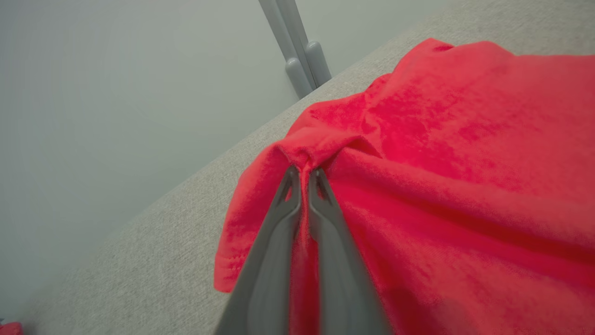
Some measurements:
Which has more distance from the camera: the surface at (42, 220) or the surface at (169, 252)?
surface at (42, 220)
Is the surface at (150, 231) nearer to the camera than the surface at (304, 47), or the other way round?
surface at (150, 231)
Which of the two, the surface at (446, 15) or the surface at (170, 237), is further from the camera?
surface at (446, 15)
